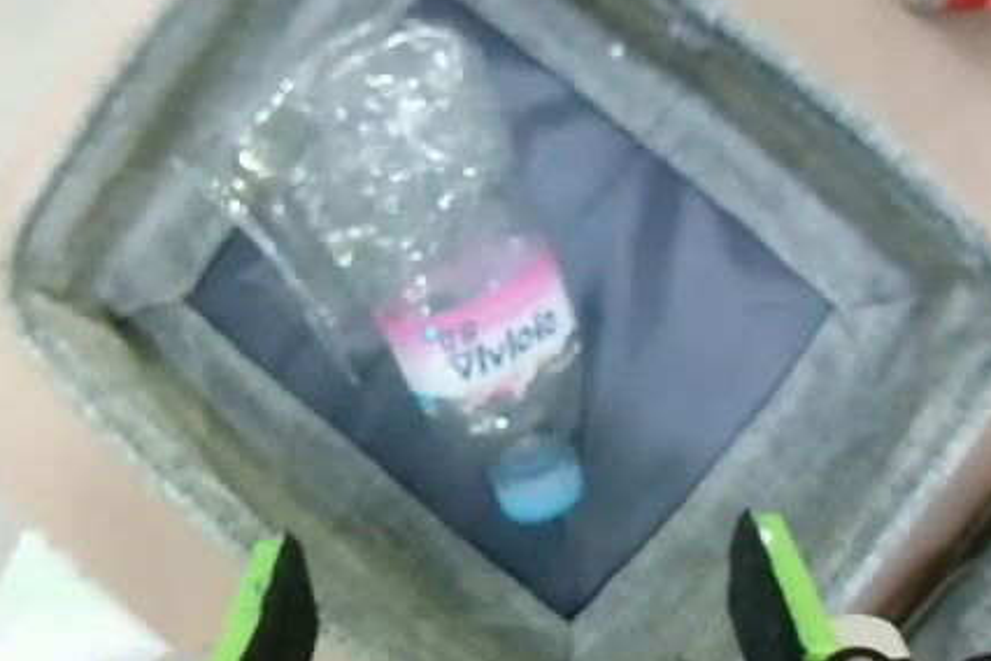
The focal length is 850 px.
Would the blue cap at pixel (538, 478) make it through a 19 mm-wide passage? no
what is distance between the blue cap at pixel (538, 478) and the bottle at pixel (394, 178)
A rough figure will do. 112 mm
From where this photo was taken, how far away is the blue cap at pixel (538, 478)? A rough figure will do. 289 mm
